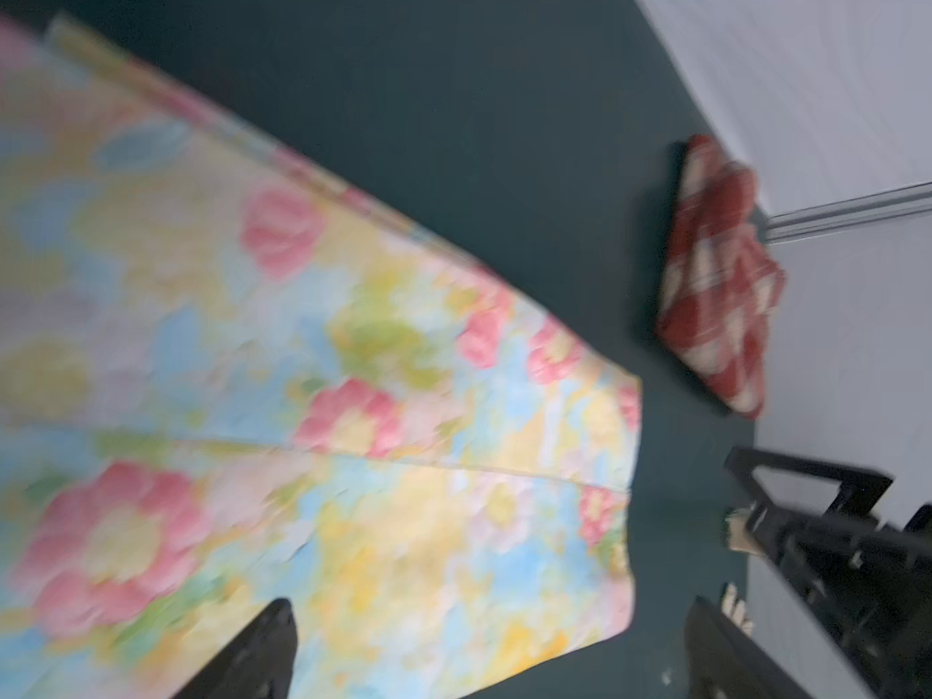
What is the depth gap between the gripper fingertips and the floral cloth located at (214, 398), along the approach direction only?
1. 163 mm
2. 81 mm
2
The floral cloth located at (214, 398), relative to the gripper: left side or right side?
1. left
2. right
1
